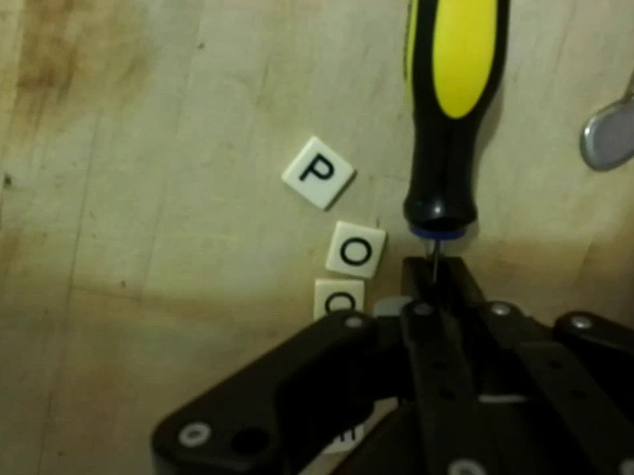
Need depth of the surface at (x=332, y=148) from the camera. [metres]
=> Looks like 0.166 metres.
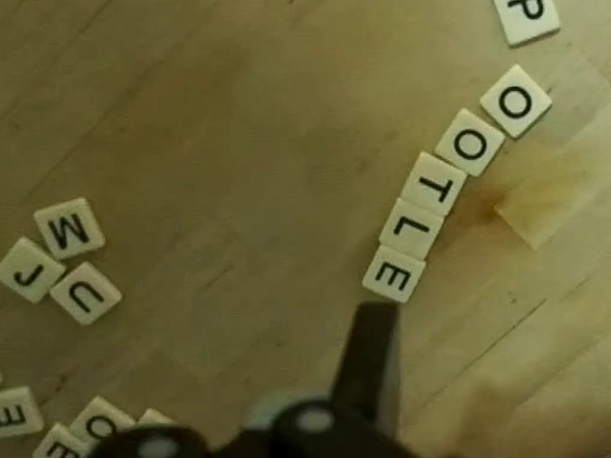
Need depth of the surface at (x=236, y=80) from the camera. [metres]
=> Looks like 0.307 metres.
